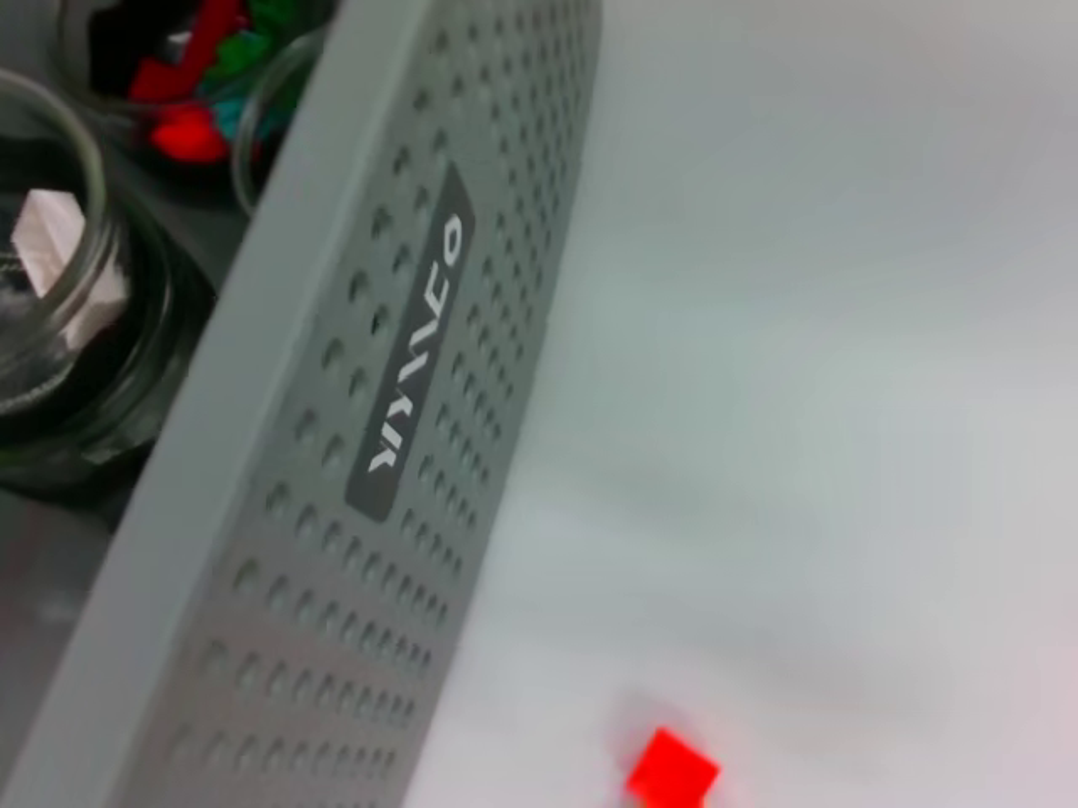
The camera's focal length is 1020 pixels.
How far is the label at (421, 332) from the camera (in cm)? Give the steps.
True size: about 5.7 cm
Edges: (364, 513), (466, 192)
Size in pixels = sqrt((466 - 364)^2 + (513 - 192)^2) = 337 px
Depth = focal length * true size / size in pixels = 1020 * 5.7 / 337 = 17.3 cm
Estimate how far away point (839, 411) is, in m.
0.26
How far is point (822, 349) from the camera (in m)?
0.26
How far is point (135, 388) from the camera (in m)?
0.23
